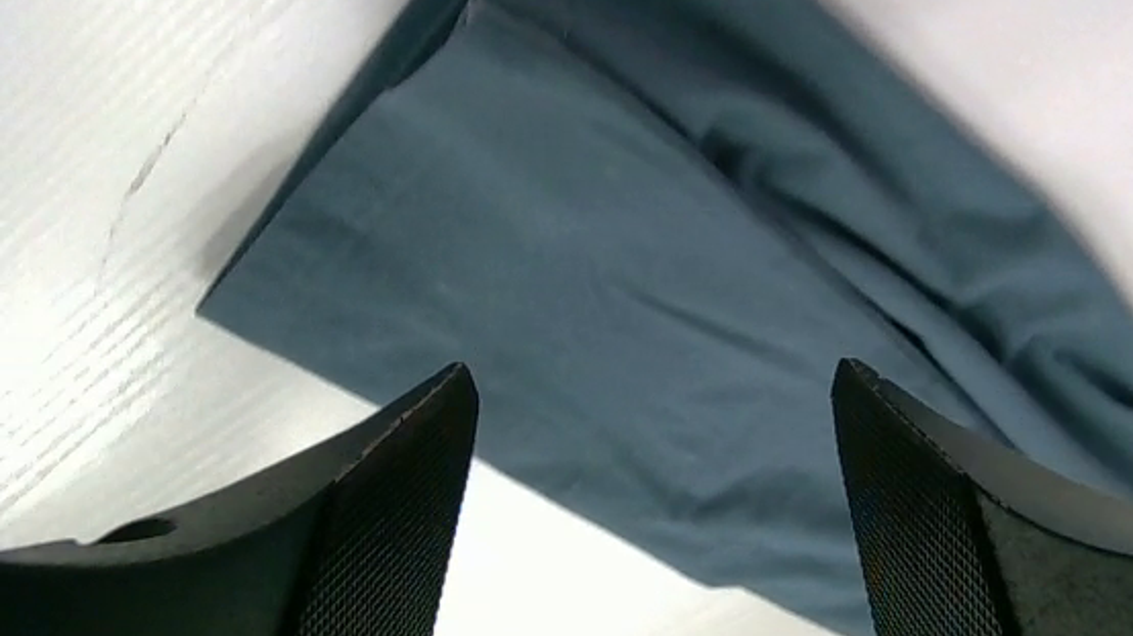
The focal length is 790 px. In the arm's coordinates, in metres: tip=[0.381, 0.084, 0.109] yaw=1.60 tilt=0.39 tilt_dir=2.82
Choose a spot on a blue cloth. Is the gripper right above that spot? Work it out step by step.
Blue cloth: at (647, 195)
Going straight down, the gripper lands at: (610, 210)
Gap right in the picture ≈ 0.010 m
Gap up in the picture ≈ 0.006 m
Picture right, in the arm's axes = (cos(yaw), sin(yaw)) = (cos(1.60), sin(1.60)) = (-0.029, 1.000)
Picture up, in the arm's axes = (-sin(yaw), cos(yaw)) = (-1.000, -0.029)
Move = gap right · picture right + gap up · picture up = 0.010 · (-0.029, 1.000) + 0.006 · (-1.000, -0.029) = (-0.006, 0.010) m
New position = tip + move = (0.381, 0.084) + (-0.006, 0.010) = (0.375, 0.094) m
Distance to move = √((-0.006)² + 0.010²) = 0.012 m
Lined up (within 0.02 m)? 0.012 < 0.02, so yes
